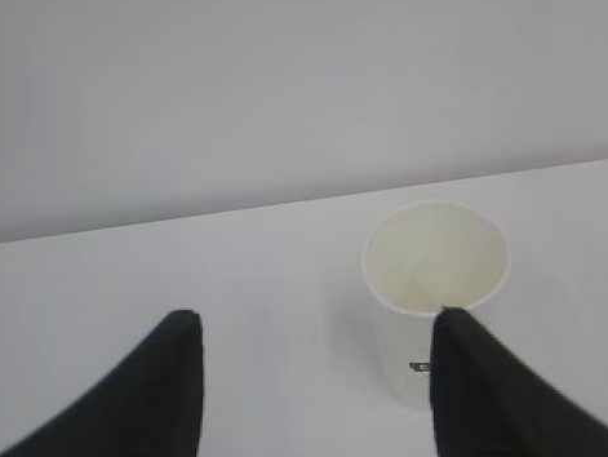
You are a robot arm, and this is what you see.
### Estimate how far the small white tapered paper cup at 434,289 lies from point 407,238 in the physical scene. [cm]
5.0

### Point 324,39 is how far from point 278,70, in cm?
4.5

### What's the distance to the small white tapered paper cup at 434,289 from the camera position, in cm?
43.2

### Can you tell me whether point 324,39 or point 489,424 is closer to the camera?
point 489,424

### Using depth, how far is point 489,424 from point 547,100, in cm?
52.9

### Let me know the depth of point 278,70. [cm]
50.5

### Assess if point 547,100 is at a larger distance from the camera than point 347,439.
yes

